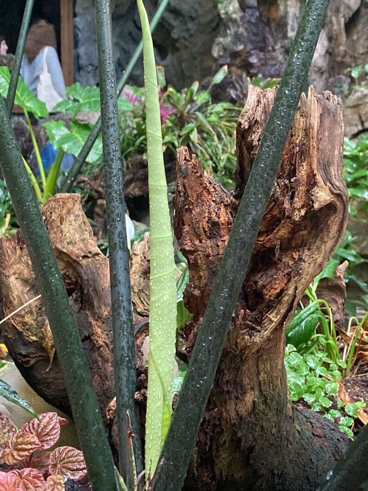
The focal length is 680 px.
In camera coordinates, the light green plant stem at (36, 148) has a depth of 6.8 ft.
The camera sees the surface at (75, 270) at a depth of 4.1 ft.
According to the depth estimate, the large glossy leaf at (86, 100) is 6.8 ft from the camera.
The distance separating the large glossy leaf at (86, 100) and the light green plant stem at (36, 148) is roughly 0.7 ft.
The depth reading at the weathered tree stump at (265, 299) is 3.6 ft.
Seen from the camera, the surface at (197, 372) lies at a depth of 3.4 ft.
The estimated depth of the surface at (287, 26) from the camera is 8.3 ft.
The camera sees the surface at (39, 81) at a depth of 7.7 ft.
